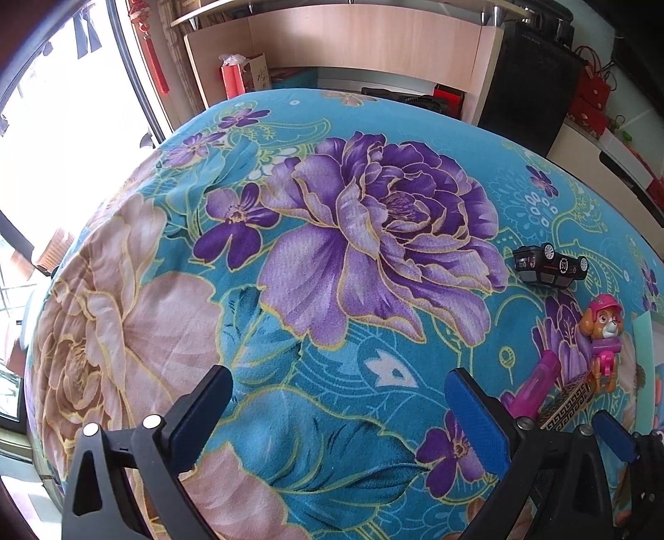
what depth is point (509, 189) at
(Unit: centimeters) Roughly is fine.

approximately 19 centimetres

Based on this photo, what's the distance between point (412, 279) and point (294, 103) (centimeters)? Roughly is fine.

approximately 28 centimetres

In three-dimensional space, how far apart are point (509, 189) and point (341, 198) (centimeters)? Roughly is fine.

approximately 16 centimetres

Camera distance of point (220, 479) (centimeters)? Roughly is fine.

approximately 10 centimetres

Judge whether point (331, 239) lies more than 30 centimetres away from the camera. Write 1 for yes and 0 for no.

0

